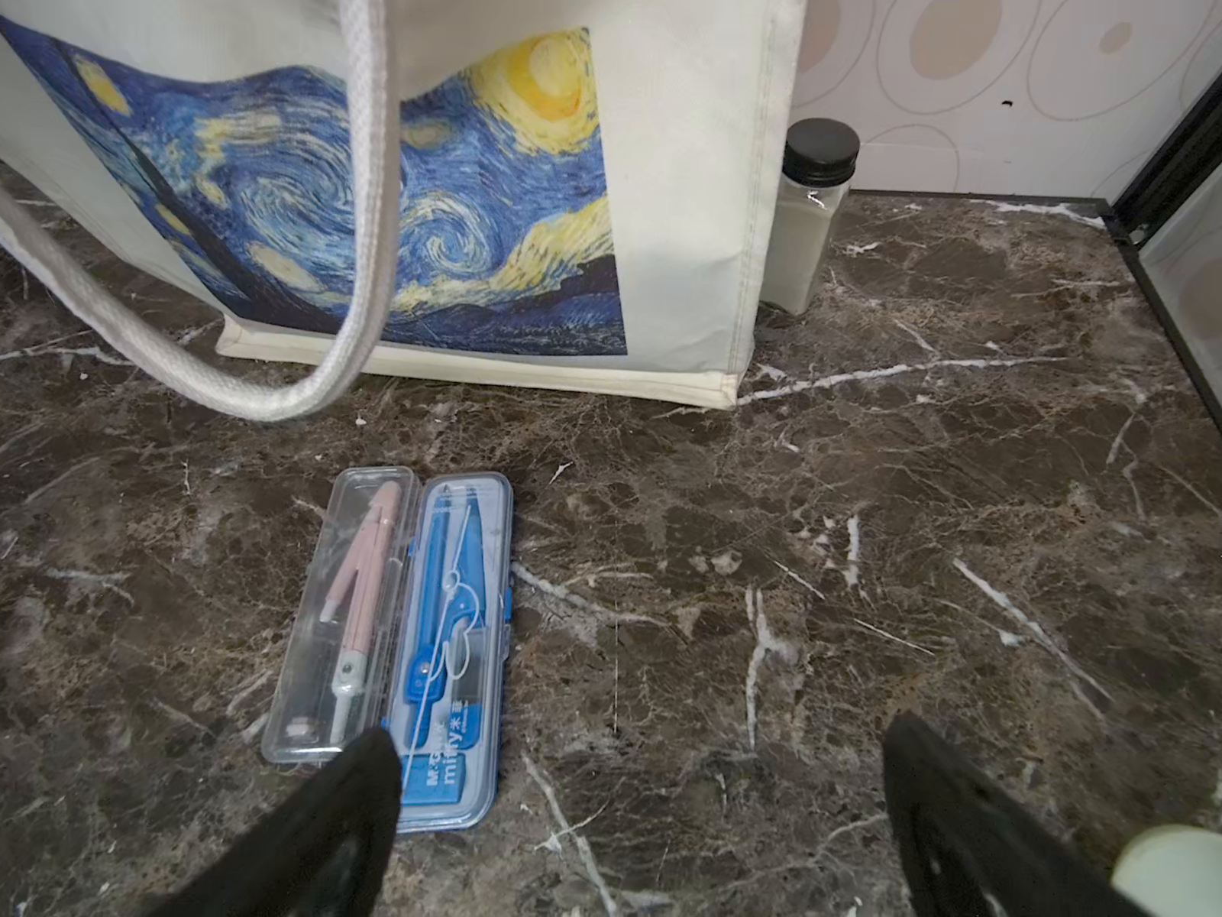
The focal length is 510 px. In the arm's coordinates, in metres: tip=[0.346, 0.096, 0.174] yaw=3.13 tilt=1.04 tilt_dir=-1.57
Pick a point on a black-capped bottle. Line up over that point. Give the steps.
Black-capped bottle: at (814, 207)
Where the gripper would land: (649, 783)
Gap right in the picture ≈ 0.098 m
Gap up in the picture ≈ 0.264 m
Picture right, in the arm's axes = (cos(yaw), sin(yaw)) = (cos(3.13), sin(3.13)) = (-1.000, 0.012)
Picture up, in the arm's axes = (-sin(yaw), cos(yaw)) = (-0.012, -1.000)
Move = gap right × picture right + gap up × picture up = 0.098 × (-1.000, 0.012) + 0.264 × (-0.012, -1.000) = (-0.101, -0.263) m
Goal = tip + move = (0.346, 0.096) + (-0.101, -0.263) = (0.245, -0.167) m
Distance to move = √((-0.101)² + (-0.263)²) = 0.282 m
Lined up already (within 0.02 m)? 0.282 ≥ 0.02, so no
